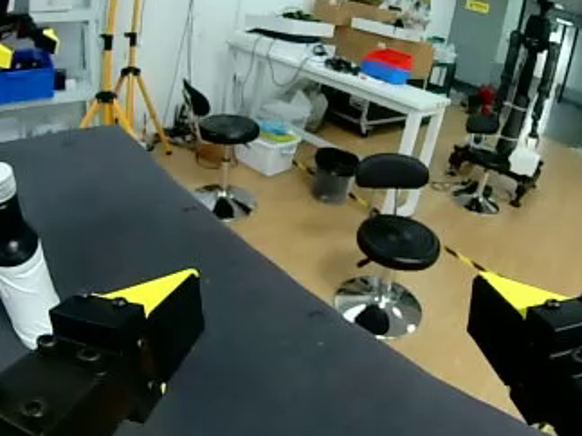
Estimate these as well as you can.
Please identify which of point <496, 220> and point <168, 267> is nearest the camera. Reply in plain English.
point <168, 267>

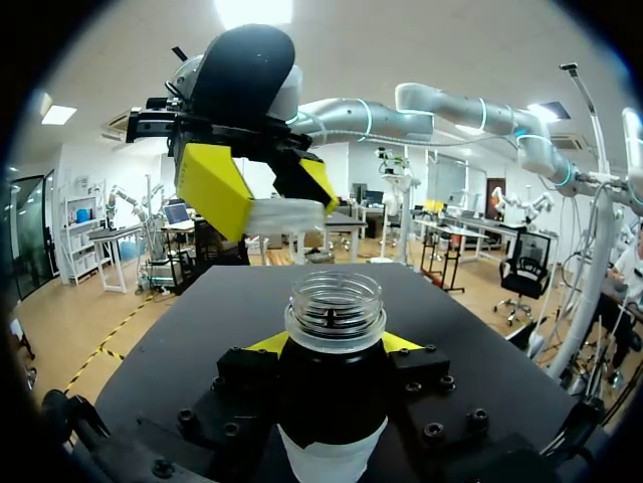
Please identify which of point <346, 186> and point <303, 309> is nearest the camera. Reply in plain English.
point <303, 309>

